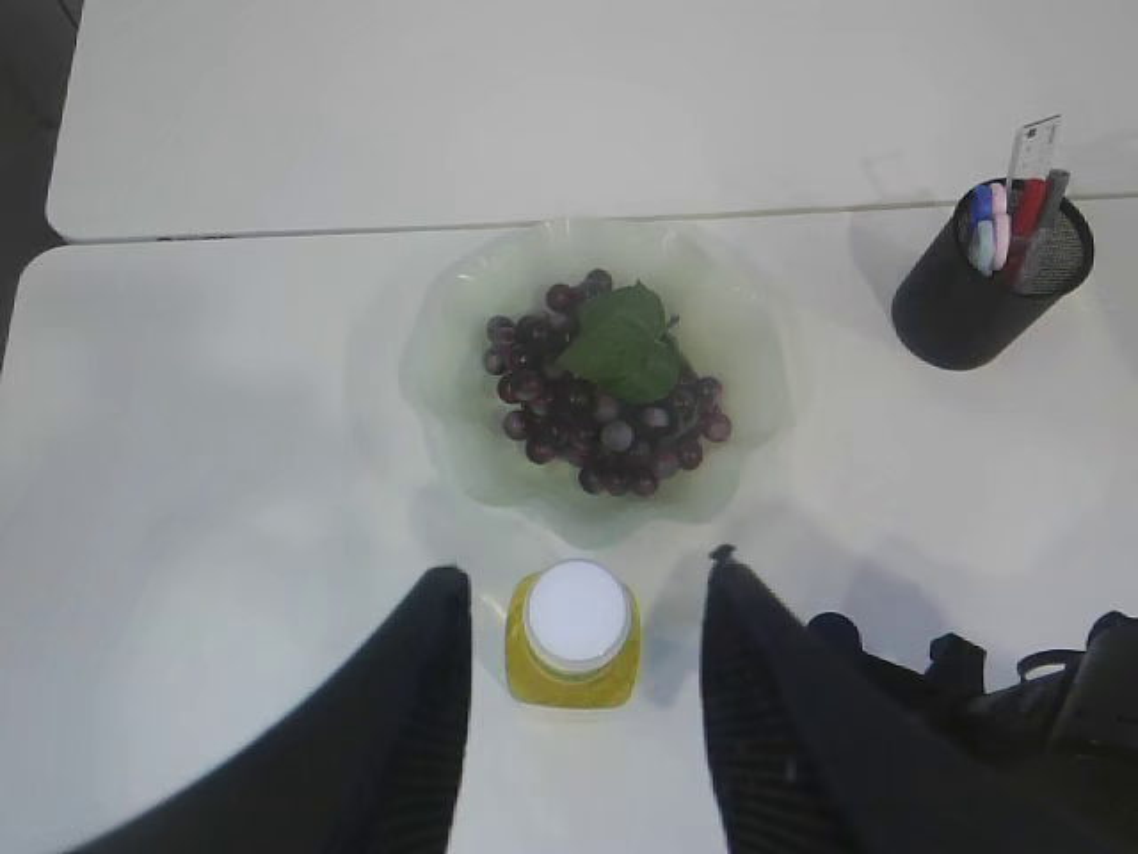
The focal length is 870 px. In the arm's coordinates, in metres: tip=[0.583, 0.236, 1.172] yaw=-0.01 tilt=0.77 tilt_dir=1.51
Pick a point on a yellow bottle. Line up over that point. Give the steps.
Yellow bottle: at (575, 618)
Spot straight below the gripper: (539, 740)
Error right in the image ≈ 0.010 m
Error up in the image ≈ 0.035 m
Image right, in the arm's axes = (cos(yaw), sin(yaw)) = (cos(-0.01), sin(-0.01)) = (1.000, -0.010)
Image up, in the arm's axes = (-sin(yaw), cos(yaw)) = (0.010, 1.000)
Move = error right × image right + error up × image up = 0.010 × (1.000, -0.010) + 0.035 × (0.010, 1.000) = (0.010, 0.035) m
Goal = tip + move = (0.583, 0.236) + (0.010, 0.035) = (0.593, 0.271) m
Distance to move = √(0.010² + 0.035²) = 0.036 m
Lined up already (within 0.02 m)? 0.036 ≥ 0.02, so no
